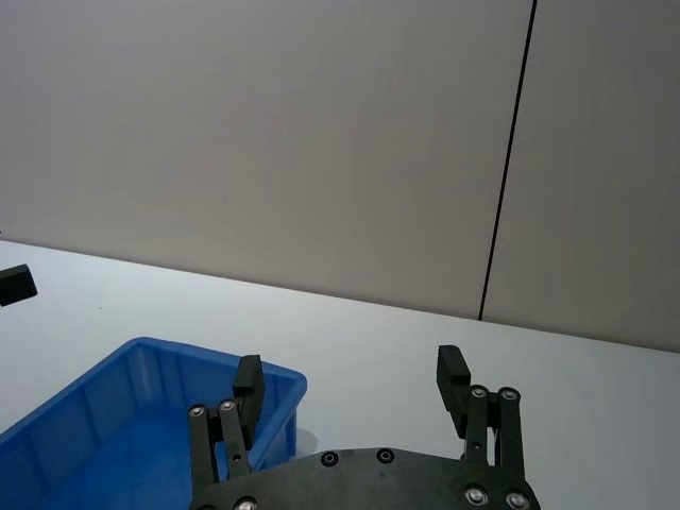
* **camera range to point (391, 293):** 0.599 m.
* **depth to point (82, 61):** 0.596 m.
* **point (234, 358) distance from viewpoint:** 0.369 m.
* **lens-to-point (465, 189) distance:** 0.516 m.
